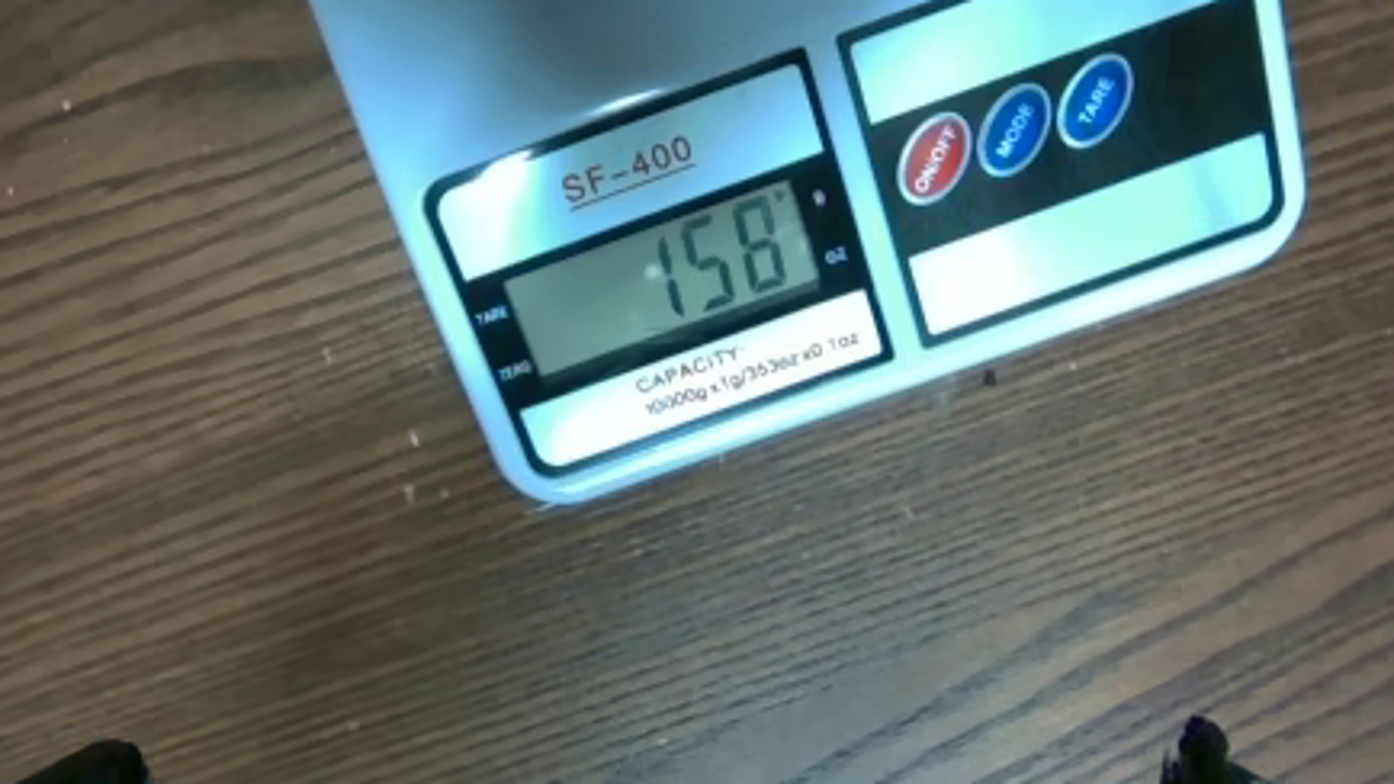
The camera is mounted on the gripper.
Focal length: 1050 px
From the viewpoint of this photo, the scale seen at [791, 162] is 176 mm away.
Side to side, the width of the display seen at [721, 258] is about 18 mm.
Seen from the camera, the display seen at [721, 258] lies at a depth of 181 mm.
